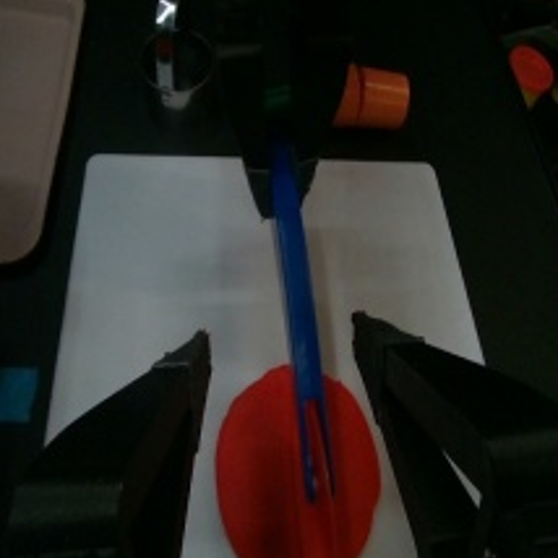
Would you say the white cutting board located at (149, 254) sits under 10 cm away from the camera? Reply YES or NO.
NO
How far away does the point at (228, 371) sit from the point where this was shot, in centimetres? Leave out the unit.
26.2
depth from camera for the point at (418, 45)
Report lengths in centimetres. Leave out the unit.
40.8
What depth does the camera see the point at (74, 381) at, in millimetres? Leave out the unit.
248
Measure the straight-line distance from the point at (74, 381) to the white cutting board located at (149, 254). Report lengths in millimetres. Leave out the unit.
80
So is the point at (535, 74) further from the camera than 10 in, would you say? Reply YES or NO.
YES
